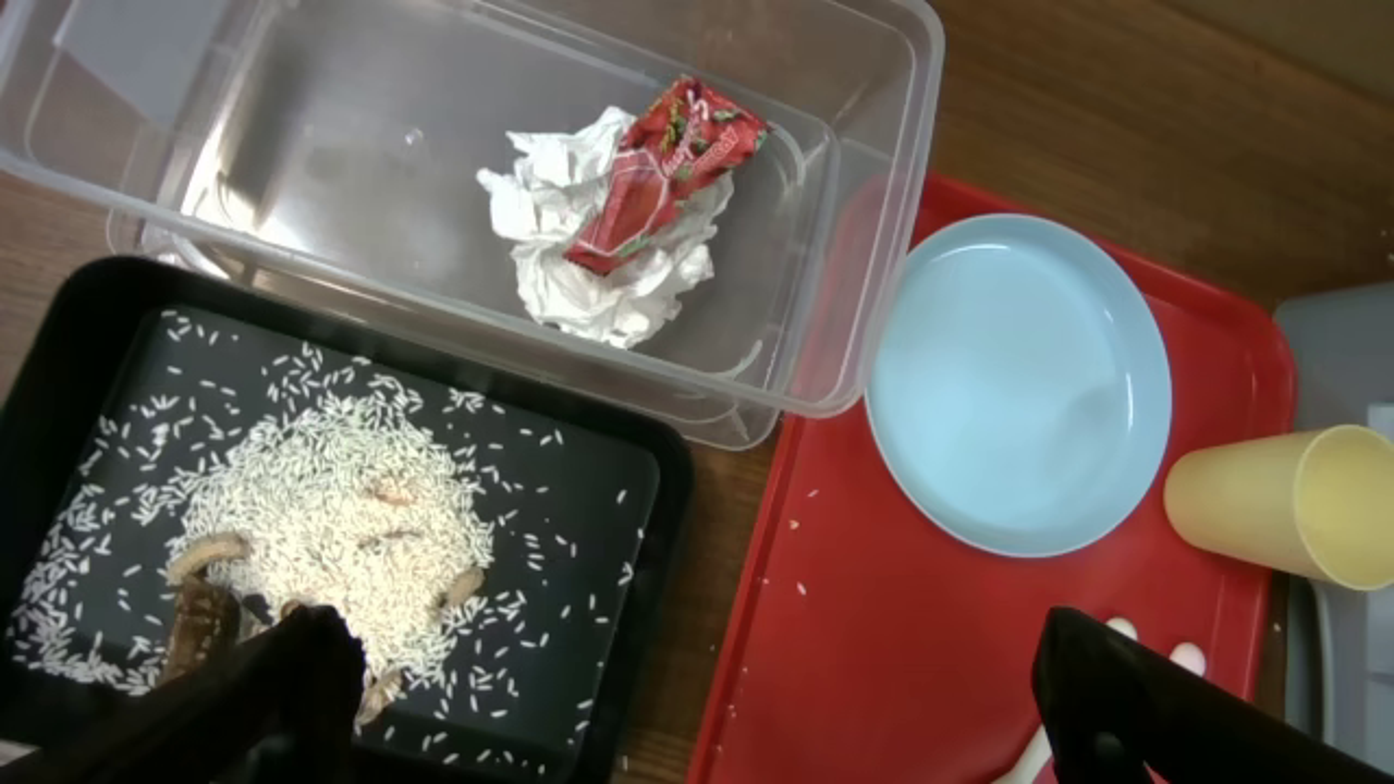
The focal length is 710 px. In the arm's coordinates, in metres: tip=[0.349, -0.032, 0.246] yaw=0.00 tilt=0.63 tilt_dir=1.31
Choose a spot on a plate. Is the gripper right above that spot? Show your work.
Plate: pixel (1018, 393)
Spot straight below the gripper: (595, 539)
Offset right in the image ≈ 0.232 m
Offset up in the image ≈ 0.081 m
Image right, in the arm's axes = (cos(yaw), sin(yaw)) = (cos(0.00), sin(0.00)) = (1.000, 0.000)
Image up, in the arm's axes = (-sin(yaw), cos(yaw)) = (0.000, 1.000)
Move = offset right × image right + offset up × image up = 0.232 × (1.000, 0.000) + 0.081 × (0.000, 1.000) = (0.232, 0.081) m
Target = tip + move = (0.349, -0.032) + (0.232, 0.081) = (0.581, 0.049) m
Length of the move = √(0.232² + 0.081²) = 0.246 m
Lined up (within 0.02 m)? 0.246 ≥ 0.02, so no
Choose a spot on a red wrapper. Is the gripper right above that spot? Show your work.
Red wrapper: pixel (693, 138)
Spot straight below the gripper: (595, 539)
Offset right in the image ≈ 0.040 m
Offset up in the image ≈ 0.198 m
Image right, in the arm's axes = (cos(yaw), sin(yaw)) = (cos(0.00), sin(0.00)) = (1.000, 0.000)
Image up, in the arm's axes = (-sin(yaw), cos(yaw)) = (0.000, 1.000)
Move = offset right × image right + offset up × image up = 0.040 × (1.000, 0.000) + 0.198 × (0.000, 1.000) = (0.040, 0.198) m
Target = tip + move = (0.349, -0.032) + (0.040, 0.198) = (0.389, 0.166) m
Length of the move = √(0.040² + 0.198²) = 0.202 m
Lined up (within 0.02 m)? 0.202 ≥ 0.02, so no
